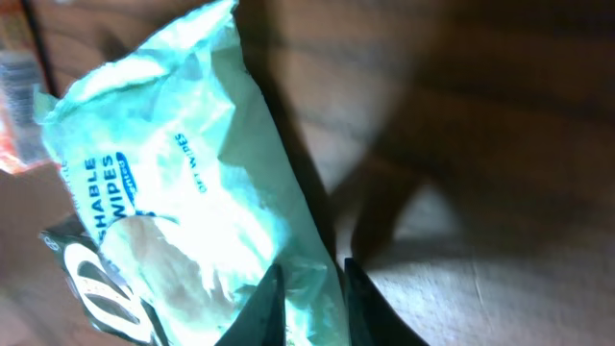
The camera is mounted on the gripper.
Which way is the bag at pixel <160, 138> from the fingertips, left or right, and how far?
left by 0.034 m
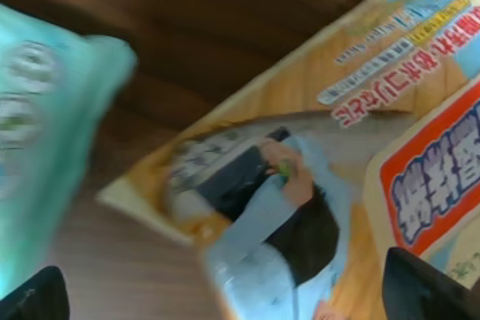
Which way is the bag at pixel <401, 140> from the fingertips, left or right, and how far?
right by 0.056 m
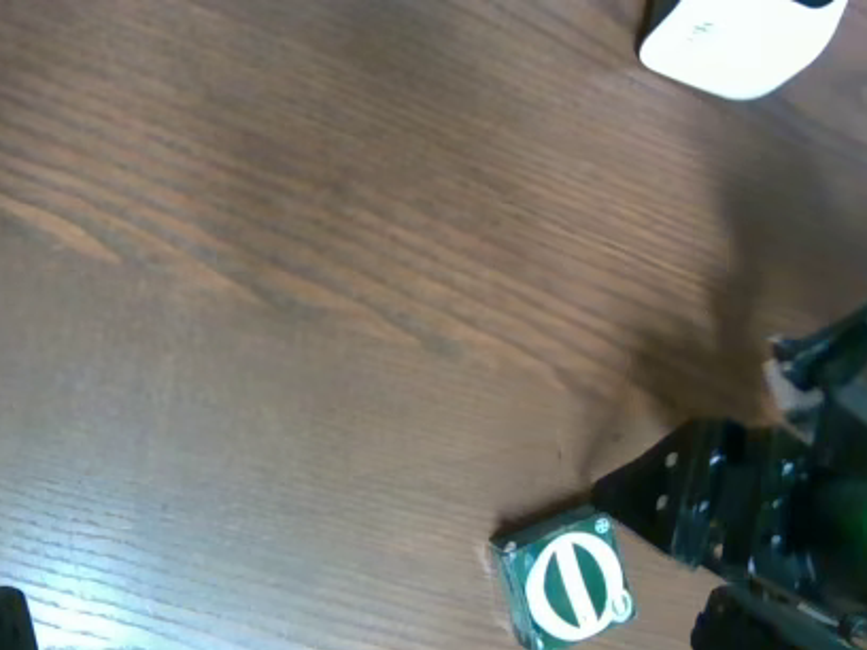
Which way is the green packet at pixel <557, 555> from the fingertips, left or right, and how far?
right by 0.104 m
